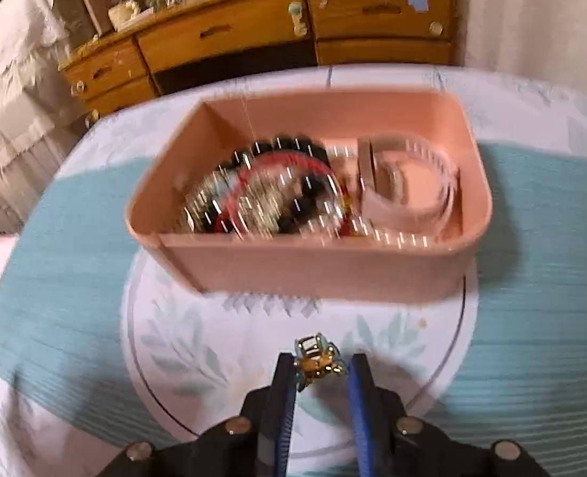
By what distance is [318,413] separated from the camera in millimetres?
123

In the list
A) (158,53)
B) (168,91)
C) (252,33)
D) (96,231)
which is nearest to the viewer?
(96,231)

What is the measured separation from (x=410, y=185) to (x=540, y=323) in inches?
4.31

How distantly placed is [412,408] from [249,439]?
79mm

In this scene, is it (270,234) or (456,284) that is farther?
(270,234)

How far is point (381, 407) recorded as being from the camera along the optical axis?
79mm

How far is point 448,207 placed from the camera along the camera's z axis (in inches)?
5.95

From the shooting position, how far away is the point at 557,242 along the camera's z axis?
0.474 feet

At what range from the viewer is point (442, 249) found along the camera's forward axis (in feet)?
0.355

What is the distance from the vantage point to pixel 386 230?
0.537 ft

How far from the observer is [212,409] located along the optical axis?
0.435ft

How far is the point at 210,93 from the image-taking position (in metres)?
0.341

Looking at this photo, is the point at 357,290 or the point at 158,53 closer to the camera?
the point at 357,290

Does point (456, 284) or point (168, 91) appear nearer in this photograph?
point (456, 284)

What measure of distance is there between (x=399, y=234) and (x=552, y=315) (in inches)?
3.63

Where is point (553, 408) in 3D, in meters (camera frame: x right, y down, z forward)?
(0.115, 0.072, 0.095)

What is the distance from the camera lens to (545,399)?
99mm

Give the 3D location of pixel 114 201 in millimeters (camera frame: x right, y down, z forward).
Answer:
(-156, -36, 254)

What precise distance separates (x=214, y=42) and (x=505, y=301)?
0.890 m

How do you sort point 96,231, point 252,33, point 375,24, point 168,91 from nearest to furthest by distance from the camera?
1. point 96,231
2. point 375,24
3. point 252,33
4. point 168,91

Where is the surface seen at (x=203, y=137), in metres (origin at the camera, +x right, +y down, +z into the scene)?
(-0.064, -0.072, 0.219)

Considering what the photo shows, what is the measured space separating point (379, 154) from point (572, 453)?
195 millimetres

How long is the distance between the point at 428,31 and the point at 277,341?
0.800 meters
